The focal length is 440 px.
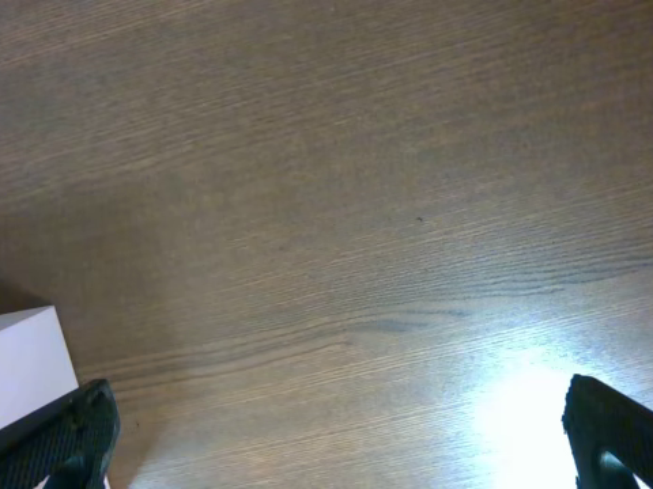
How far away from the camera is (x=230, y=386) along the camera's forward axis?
14.22 inches

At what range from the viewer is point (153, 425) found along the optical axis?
1.207 ft

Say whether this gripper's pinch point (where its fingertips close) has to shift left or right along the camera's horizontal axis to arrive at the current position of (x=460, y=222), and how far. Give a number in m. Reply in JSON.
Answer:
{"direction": "right", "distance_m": 0.102}

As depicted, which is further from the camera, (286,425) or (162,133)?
(286,425)

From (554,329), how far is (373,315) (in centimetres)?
14.4

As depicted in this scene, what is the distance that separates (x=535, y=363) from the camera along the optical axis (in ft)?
1.156

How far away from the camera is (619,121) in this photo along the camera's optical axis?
1.060 ft

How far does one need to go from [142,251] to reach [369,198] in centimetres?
18.2

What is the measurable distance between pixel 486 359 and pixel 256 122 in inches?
10.18

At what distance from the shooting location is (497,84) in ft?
1.056

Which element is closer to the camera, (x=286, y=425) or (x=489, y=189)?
(x=489, y=189)

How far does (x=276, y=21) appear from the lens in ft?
1.057

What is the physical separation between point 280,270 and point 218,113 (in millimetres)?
128

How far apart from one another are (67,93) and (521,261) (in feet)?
1.214

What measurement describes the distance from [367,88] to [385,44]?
0.035 meters

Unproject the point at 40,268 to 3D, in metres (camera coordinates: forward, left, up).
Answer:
(0.350, 0.227, -0.019)

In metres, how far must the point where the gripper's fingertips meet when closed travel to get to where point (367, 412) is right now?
0.289

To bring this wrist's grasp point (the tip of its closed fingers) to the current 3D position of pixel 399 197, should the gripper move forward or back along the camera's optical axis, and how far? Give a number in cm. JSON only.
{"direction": "forward", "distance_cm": 24.0}

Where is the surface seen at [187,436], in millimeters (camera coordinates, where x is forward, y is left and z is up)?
(369, 116, -161)

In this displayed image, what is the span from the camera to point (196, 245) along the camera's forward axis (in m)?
0.344

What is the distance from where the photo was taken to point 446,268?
342 millimetres

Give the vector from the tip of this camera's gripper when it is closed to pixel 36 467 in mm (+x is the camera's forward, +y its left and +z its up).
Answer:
(-24, 47, -2)

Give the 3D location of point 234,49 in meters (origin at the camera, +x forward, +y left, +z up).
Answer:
(0.325, 0.068, 0.144)

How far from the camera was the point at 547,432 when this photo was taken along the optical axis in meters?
0.361
